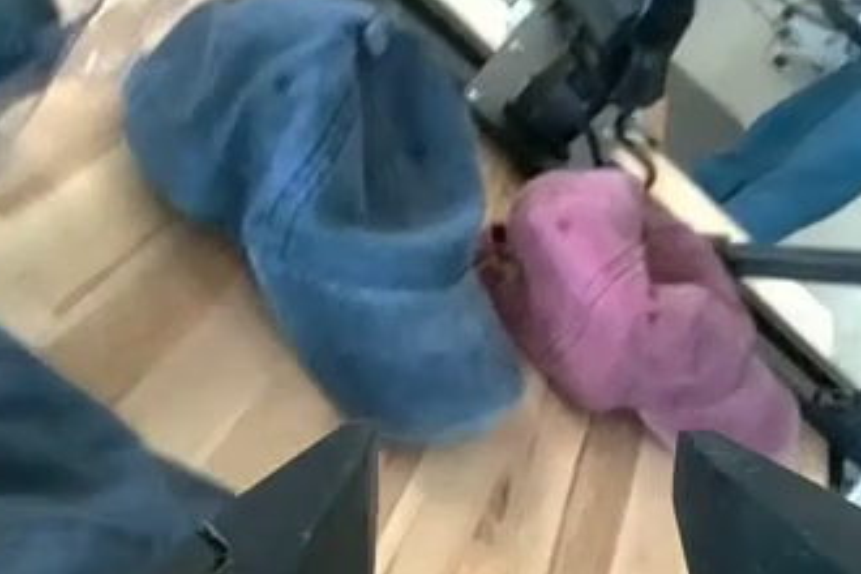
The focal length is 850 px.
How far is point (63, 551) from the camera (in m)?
0.251
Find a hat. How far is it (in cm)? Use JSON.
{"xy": [298, 118], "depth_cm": 39.7}
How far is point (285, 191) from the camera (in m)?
0.400
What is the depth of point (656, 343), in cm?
52.1
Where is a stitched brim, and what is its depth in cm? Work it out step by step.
Pixel: (408, 356)
Edges: (295, 349), (519, 363)
Apparent size = sqrt((519 - 295)^2 + (363 - 349)^2) = 224 px
Real size ≈ 12.6 cm
Distance from the camera = focal length * real size / apparent size = 850 * 12.6 / 224 = 47.8 cm
